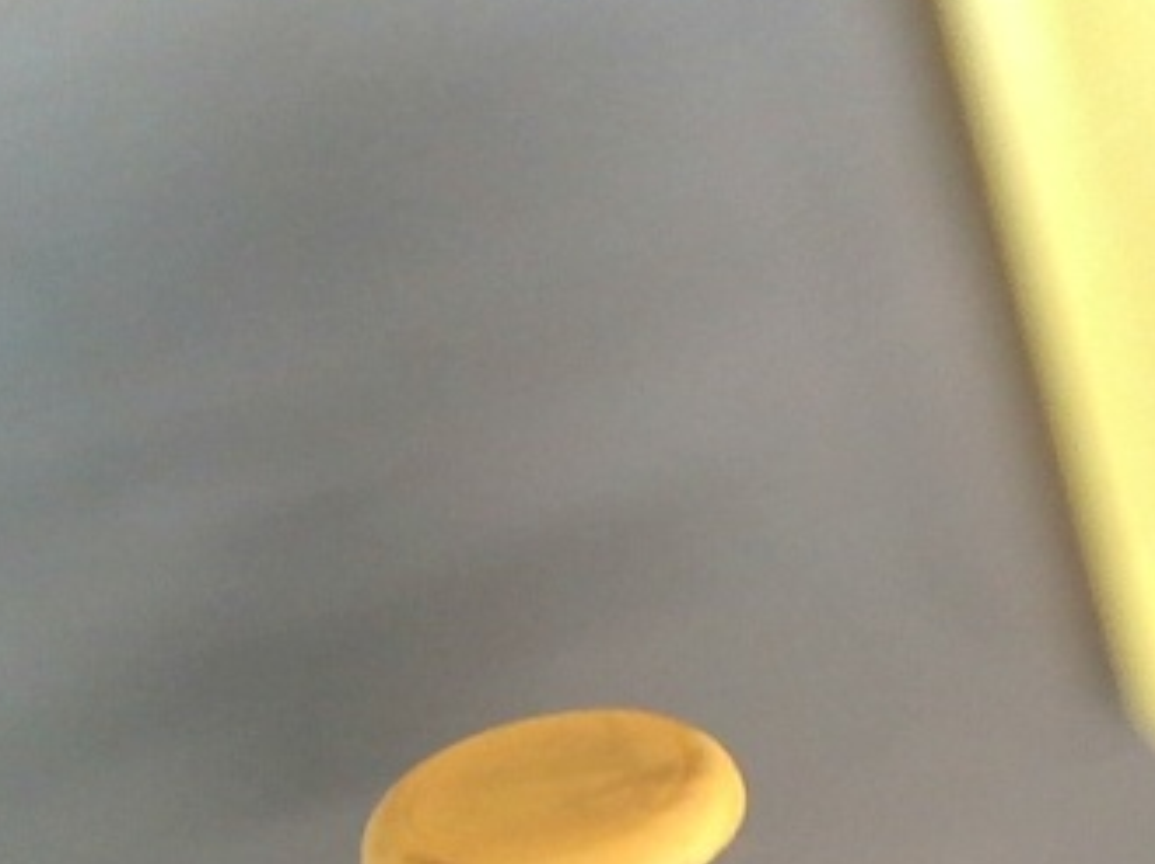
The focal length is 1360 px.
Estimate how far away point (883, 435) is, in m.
0.333
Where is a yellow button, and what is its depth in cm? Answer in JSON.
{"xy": [540, 834], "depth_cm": 13.0}
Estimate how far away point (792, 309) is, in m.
0.317
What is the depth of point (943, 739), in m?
0.377
